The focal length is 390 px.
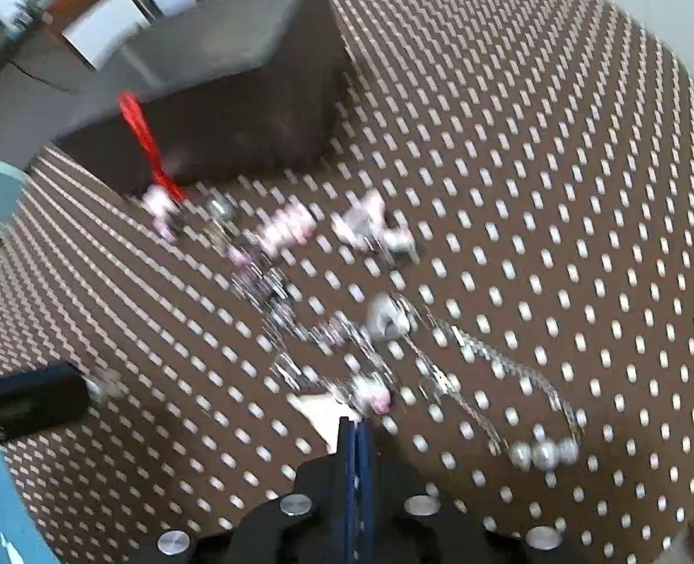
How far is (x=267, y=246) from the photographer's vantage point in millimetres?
171

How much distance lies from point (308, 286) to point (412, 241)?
0.151ft

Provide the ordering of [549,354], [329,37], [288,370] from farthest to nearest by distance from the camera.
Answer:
[329,37] → [288,370] → [549,354]

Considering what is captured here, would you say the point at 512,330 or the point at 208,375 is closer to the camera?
the point at 512,330

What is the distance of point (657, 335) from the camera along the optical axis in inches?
4.60

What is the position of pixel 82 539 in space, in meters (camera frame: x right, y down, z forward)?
(-0.148, 0.134, 0.142)

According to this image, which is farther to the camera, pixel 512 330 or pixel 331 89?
pixel 331 89

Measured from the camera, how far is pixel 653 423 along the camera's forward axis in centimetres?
10.6

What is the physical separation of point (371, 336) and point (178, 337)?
0.091 metres

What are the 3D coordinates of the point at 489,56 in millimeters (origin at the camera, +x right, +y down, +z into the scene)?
(81, -134, 190)

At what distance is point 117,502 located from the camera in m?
0.146

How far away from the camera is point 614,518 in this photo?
97mm

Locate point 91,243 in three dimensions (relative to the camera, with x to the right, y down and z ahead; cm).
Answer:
(-16.6, -3.0, 21.6)

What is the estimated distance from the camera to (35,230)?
0.252m

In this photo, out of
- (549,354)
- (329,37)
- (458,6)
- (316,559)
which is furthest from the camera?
(458,6)

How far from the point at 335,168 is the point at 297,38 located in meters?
0.065

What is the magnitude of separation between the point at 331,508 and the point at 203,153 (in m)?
0.160

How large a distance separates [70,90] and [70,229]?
2035 millimetres

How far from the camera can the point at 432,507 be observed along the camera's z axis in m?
0.070

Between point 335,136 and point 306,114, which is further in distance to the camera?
point 335,136

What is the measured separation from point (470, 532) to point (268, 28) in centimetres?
17.7

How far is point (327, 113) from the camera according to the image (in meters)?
0.180

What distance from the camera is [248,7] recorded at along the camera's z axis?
153mm
